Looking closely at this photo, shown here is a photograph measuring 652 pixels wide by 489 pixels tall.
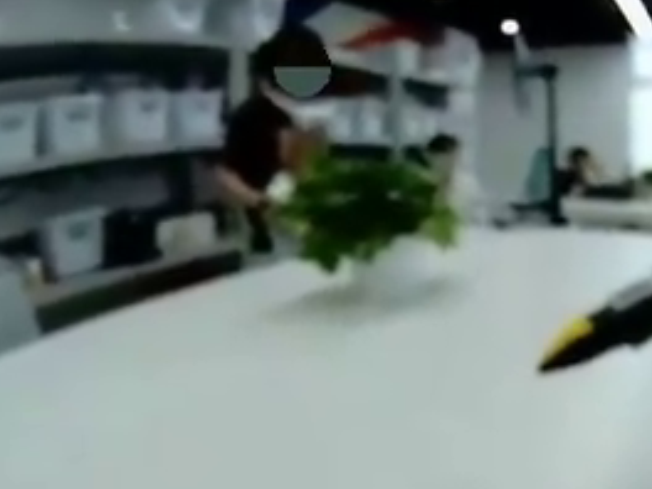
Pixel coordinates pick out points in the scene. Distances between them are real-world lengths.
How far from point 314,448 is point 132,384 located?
0.367m

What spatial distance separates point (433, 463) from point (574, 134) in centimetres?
484.4

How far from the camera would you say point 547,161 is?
2088mm

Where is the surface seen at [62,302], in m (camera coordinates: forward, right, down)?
(2.447, -1.355, 0.225)

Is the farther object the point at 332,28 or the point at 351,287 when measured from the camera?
the point at 332,28

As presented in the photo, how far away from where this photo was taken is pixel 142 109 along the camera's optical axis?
2261mm

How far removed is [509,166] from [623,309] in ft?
15.611

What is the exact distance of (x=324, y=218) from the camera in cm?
99.4

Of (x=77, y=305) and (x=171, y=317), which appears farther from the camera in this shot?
(x=77, y=305)

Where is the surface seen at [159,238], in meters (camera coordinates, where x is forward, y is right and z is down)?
(2.513, -0.823, -0.056)

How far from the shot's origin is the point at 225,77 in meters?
2.894

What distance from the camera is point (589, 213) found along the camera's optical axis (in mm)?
3149

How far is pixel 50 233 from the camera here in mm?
2185

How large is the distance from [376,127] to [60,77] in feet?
7.195

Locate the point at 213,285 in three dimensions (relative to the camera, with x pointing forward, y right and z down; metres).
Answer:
(1.381, -0.300, 0.100)

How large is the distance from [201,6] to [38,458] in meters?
2.616

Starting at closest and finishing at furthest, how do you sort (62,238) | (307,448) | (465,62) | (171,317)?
(307,448) → (171,317) → (62,238) → (465,62)

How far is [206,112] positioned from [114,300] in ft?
3.503

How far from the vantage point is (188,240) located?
269.8 cm

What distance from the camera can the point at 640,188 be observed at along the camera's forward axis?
11.085 ft

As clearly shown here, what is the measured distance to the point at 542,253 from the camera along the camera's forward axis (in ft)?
4.636

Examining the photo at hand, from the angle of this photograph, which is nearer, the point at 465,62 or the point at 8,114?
the point at 8,114

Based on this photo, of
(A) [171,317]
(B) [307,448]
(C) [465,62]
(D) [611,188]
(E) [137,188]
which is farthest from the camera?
(C) [465,62]
